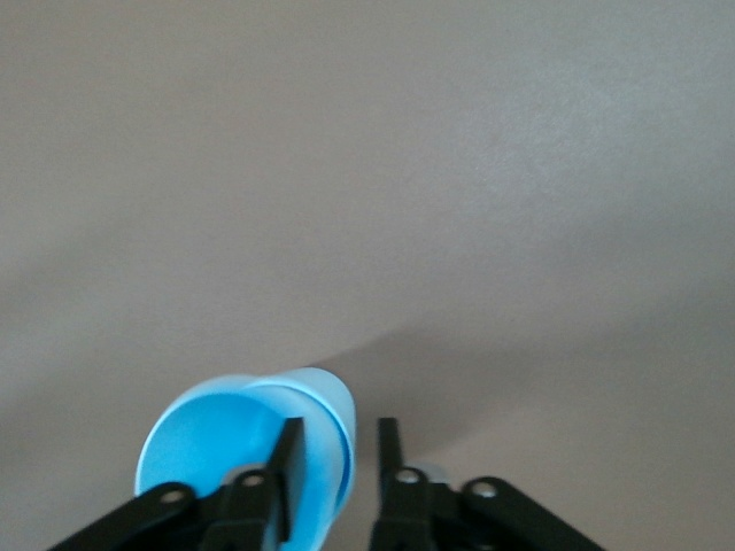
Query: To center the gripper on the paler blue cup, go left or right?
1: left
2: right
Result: 1
